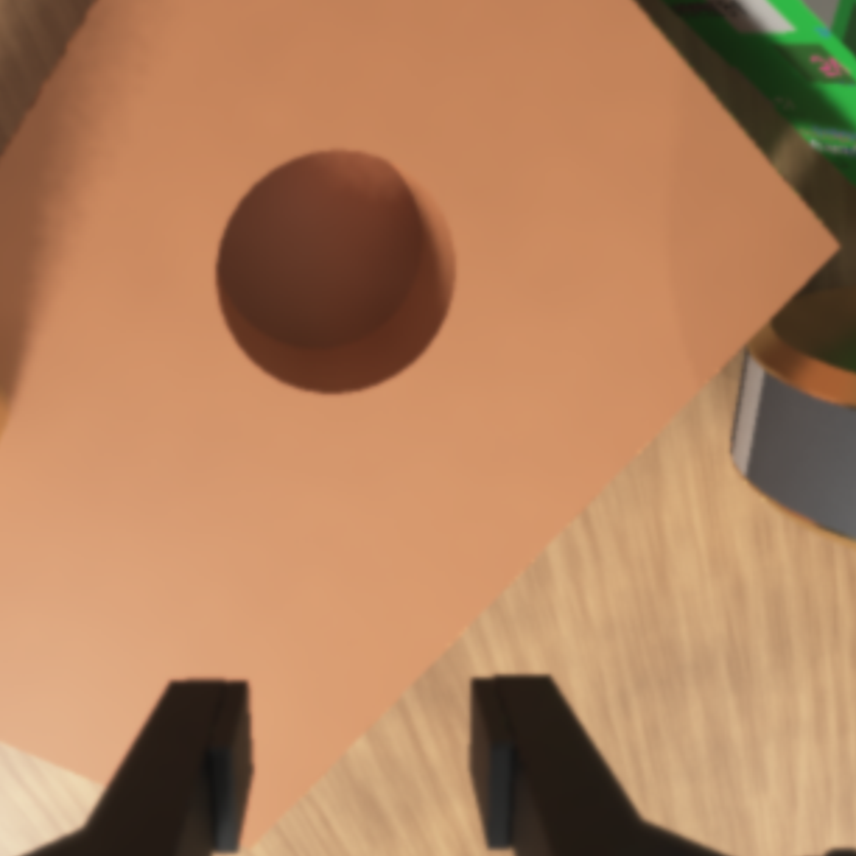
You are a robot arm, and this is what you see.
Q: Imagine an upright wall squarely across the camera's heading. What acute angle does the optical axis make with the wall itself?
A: 27°
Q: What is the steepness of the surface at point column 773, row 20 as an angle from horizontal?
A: 90°
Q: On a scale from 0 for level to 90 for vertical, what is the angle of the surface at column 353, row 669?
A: 0°
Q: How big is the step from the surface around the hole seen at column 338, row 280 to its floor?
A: 1.1 inches
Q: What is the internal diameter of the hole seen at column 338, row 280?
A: 1.7 inches
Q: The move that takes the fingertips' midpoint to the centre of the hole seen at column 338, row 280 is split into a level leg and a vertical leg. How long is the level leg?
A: 1.3 inches
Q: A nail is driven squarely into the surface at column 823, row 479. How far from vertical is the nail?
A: 69°
